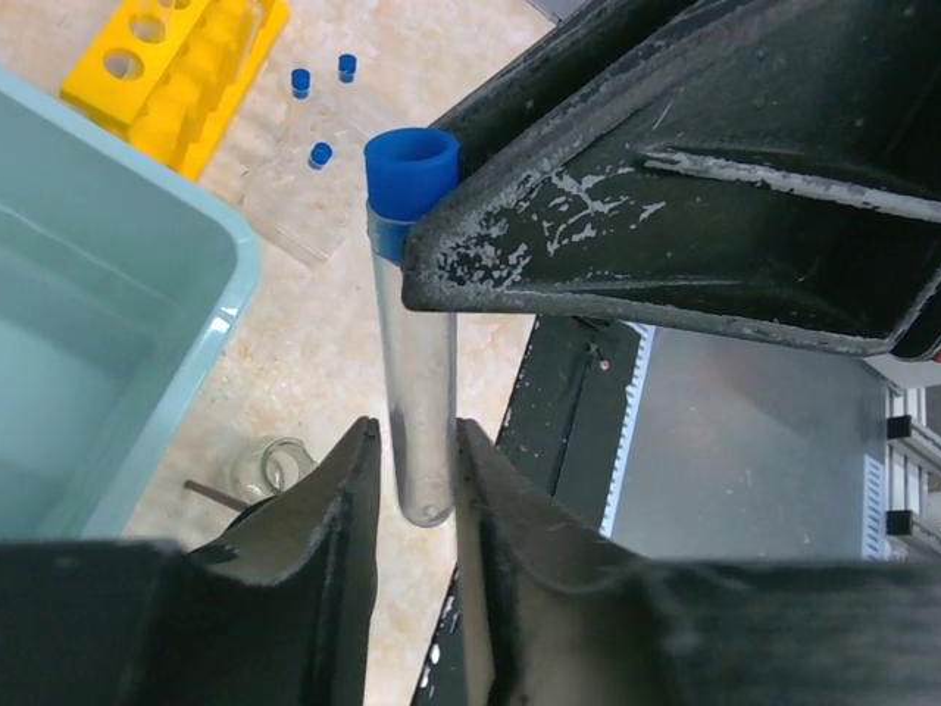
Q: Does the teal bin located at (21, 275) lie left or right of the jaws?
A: left
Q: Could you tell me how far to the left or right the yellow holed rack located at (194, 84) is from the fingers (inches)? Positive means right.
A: -6.3
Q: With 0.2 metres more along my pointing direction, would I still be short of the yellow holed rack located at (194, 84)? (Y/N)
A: Y
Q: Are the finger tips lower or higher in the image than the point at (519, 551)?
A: higher
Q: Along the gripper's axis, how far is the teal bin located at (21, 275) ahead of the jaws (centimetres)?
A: 20.1
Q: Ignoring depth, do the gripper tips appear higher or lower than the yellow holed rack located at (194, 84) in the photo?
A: lower
